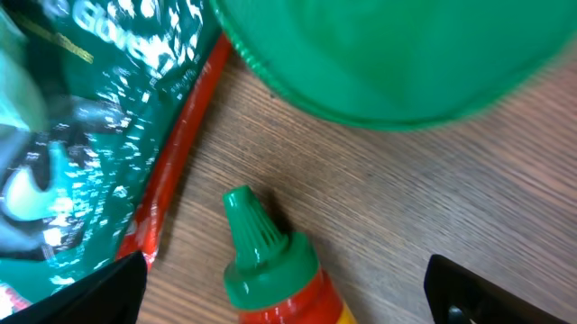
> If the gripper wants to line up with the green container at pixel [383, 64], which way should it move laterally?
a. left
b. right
b
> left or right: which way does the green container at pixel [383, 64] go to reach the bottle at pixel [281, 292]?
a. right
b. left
b
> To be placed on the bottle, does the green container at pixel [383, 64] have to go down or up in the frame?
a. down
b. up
a
